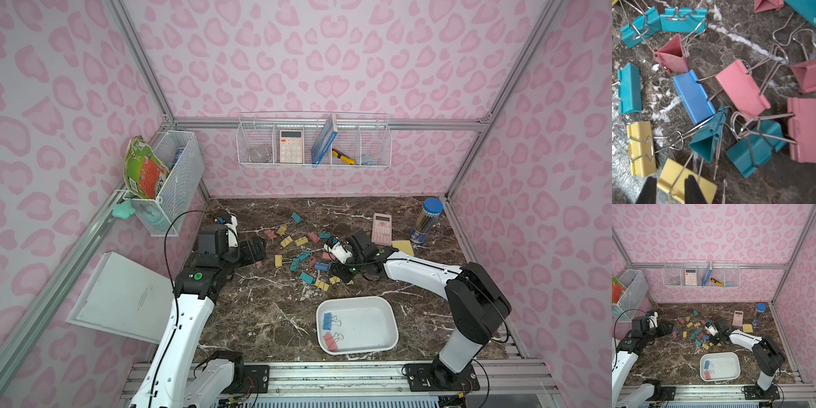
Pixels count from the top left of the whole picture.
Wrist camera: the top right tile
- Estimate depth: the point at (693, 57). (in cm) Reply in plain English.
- In this image, the depth of the point at (693, 57) is roughly 17.8 cm.
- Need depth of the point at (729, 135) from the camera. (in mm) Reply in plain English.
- The point at (729, 135) sits 170 mm from the camera.
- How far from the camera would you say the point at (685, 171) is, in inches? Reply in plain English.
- The camera sees the point at (685, 171) at a depth of 5.6 in.
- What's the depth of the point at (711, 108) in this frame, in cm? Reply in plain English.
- The depth of the point at (711, 108) is 15.9 cm.
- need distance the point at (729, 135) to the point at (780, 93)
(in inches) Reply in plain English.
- The straight-line distance between the point at (729, 135) and the point at (780, 93) is 2.5 in.
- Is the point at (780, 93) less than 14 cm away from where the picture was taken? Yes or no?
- No
